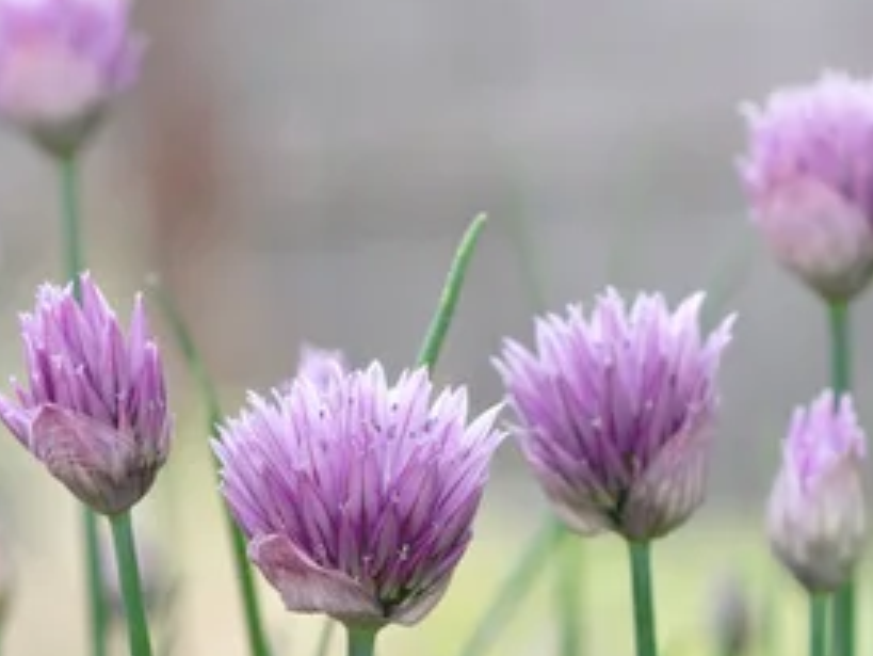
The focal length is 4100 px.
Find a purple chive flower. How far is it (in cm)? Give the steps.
Pixel: (356, 491)
Opposite edges: (222, 468), (478, 510)
Size in the image = sqrt((478 - 222)^2 + (510 - 468)^2) = 259 px
True size ≈ 2.6 cm
Distance = focal length * true size / size in the image = 4100 * 2.6 / 259 = 41.2 cm
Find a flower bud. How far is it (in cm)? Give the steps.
Pixel: (820, 494)
Opposite edges: (813, 590), (826, 392)
Size in the image = sqrt((826 - 813)^2 + (590 - 392)^2) = 198 px
True size ≈ 2.2 cm
Distance = focal length * true size / size in the image = 4100 * 2.2 / 198 = 45.6 cm
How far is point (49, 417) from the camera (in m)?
0.41
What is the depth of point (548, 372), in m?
0.44
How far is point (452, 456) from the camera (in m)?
0.41
